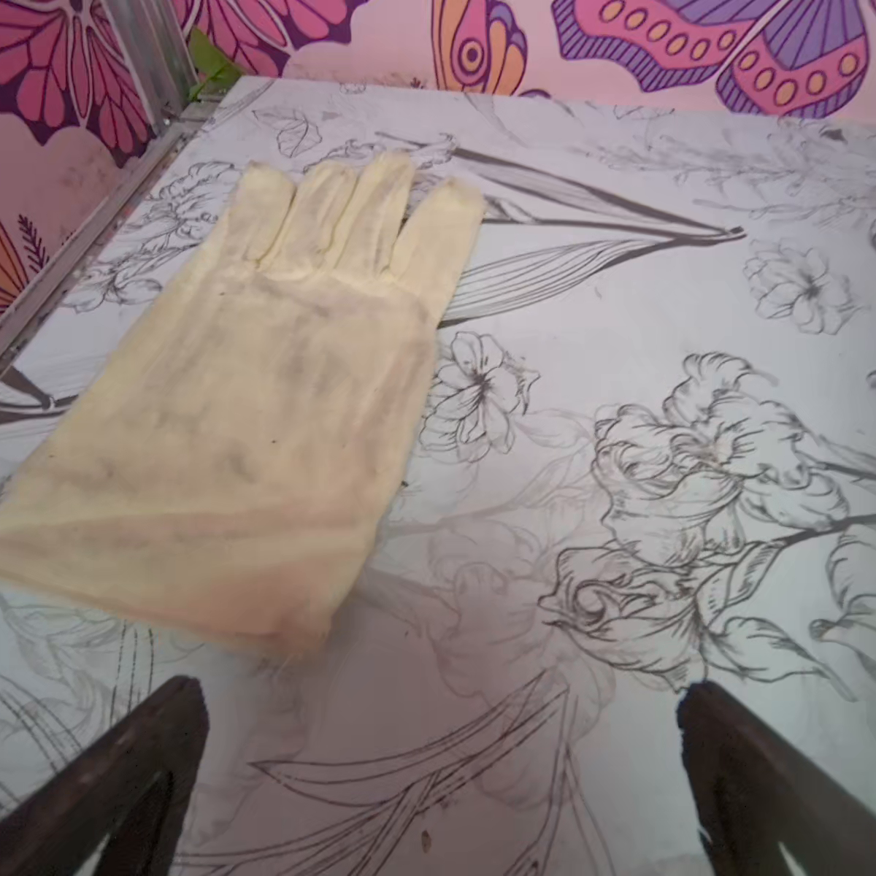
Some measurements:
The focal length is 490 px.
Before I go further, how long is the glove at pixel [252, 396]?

0.242m.

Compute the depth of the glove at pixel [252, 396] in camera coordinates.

0.197m.

